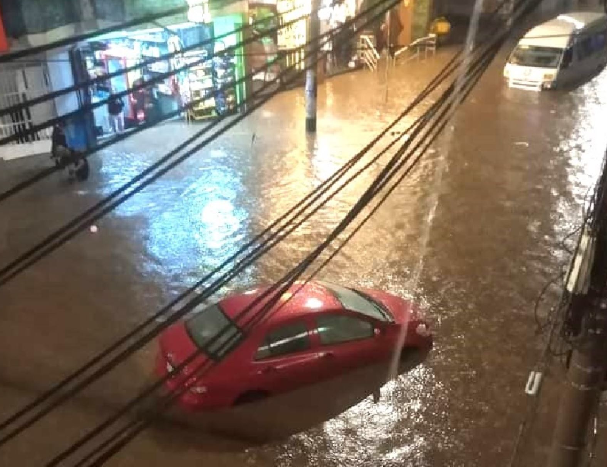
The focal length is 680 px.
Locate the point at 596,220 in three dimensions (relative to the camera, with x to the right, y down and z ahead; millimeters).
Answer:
(1498, -66, 3433)

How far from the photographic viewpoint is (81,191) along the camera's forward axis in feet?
43.6

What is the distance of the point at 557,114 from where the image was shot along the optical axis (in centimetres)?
1785

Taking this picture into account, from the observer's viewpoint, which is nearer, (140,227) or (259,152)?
(140,227)

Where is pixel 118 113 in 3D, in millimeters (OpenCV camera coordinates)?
(-4218, -2731, 15505)

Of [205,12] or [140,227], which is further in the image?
[205,12]

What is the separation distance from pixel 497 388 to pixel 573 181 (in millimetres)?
7111

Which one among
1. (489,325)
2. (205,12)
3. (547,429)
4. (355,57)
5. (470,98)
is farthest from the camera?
(355,57)

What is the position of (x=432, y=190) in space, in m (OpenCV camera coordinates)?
(2.54, -0.84, 13.26)

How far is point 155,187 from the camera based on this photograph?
1360 centimetres

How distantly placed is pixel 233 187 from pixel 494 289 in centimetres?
582

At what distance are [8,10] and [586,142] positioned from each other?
41.8ft

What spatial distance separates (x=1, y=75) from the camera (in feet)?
47.6

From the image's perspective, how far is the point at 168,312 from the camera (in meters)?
9.24

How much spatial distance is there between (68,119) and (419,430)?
5845 millimetres

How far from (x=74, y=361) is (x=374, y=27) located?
18362mm

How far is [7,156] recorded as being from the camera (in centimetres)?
1504

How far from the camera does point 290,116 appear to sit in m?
18.0

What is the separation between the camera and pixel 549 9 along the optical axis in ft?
105

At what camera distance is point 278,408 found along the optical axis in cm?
779

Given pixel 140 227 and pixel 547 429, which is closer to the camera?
pixel 547 429

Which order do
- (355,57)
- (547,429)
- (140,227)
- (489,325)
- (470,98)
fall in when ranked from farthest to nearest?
1. (355,57)
2. (470,98)
3. (140,227)
4. (489,325)
5. (547,429)

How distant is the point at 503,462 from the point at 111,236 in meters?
7.49
